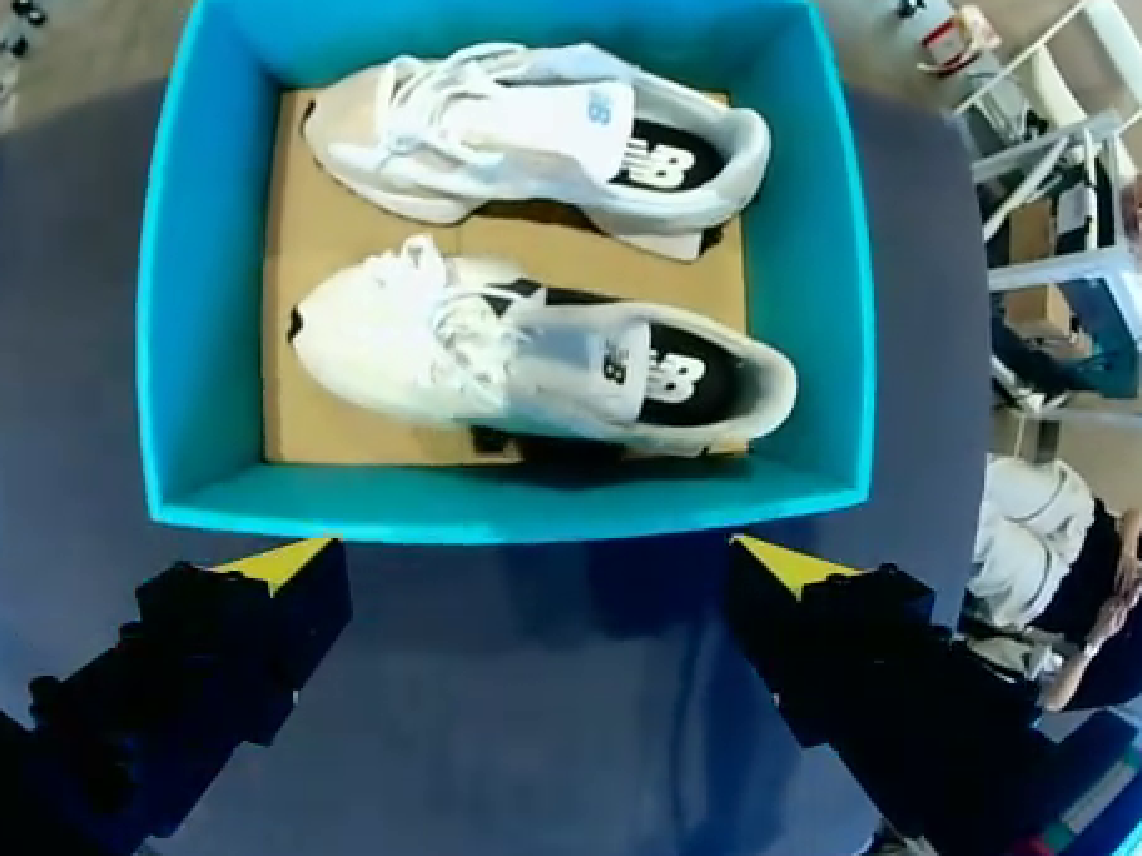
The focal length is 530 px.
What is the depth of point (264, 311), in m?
0.34
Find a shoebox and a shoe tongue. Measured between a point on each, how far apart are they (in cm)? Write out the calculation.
Shoebox: at (289, 31), depth: about 26.6 cm
Shoe tongue: at (594, 364), depth: about 25.7 cm
Difference across the image: about 28.4 cm
Depth difference = 26.6 - 25.7 = 0.9 cm
Total distance = sqrt(difference across the image^2 + depth difference^2) = sqrt(28.4^2 + 0.9^2) = 28.4 cm
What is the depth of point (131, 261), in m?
0.34
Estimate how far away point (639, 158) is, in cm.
31.9
